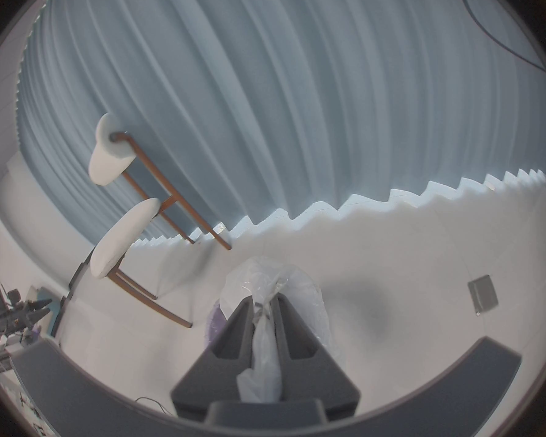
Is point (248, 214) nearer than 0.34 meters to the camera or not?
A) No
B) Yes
A
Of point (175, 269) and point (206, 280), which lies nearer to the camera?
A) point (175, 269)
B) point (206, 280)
B
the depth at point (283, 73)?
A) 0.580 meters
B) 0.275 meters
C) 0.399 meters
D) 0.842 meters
C
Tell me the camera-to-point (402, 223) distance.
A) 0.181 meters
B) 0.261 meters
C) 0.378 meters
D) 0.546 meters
D
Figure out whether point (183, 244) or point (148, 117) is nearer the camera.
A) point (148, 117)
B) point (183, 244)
A
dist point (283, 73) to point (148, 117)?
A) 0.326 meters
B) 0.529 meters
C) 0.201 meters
B
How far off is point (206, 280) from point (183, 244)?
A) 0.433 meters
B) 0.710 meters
A
